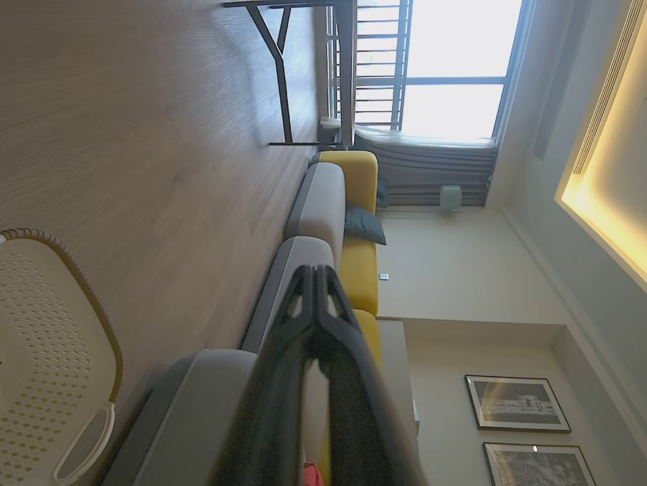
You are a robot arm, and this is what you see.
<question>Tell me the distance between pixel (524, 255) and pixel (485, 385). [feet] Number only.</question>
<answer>4.5</answer>
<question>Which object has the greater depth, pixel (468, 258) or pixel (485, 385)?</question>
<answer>pixel (468, 258)</answer>
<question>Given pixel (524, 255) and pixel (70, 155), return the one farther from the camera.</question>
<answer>pixel (524, 255)</answer>
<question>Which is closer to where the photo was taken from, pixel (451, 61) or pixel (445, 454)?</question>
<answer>pixel (445, 454)</answer>
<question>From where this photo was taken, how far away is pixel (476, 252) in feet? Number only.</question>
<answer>10.3</answer>
